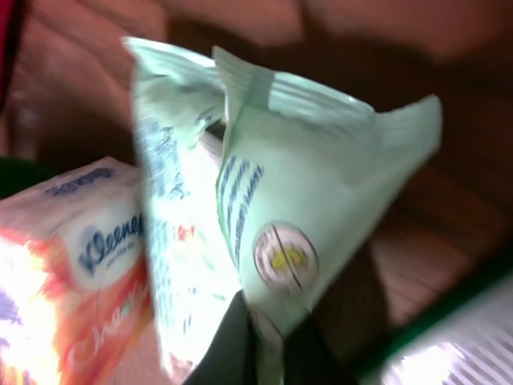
[request] Would the pale green wipes pack near (179, 96) be on the right or left hand side of a person looking over the camera's shoulder?
[reply] left
[request] Cutting the photo along a vertical line between the pale green wipes pack near (179, 96) and the light green packet near (323, 156), which half, right or left, would the pale green wipes pack near (179, 96) end up in?
[reply] left
